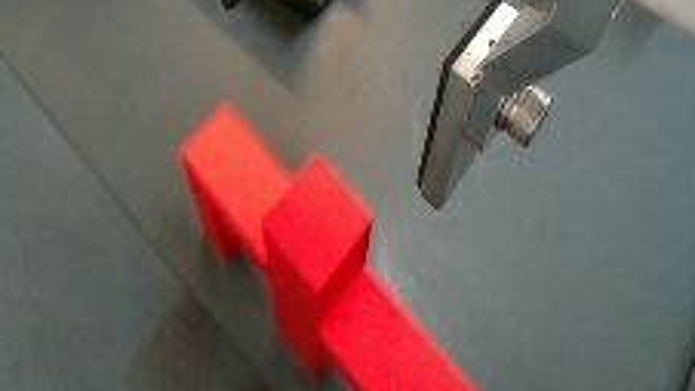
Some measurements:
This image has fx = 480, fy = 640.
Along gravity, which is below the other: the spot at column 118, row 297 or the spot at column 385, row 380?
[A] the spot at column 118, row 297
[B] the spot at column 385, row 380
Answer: [A] the spot at column 118, row 297
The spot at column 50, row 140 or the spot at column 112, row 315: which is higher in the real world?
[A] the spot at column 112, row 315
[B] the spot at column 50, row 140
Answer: [A] the spot at column 112, row 315
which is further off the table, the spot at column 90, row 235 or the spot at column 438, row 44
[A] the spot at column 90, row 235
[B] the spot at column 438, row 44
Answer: [A] the spot at column 90, row 235
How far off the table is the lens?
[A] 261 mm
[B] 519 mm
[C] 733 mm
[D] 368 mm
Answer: [A] 261 mm
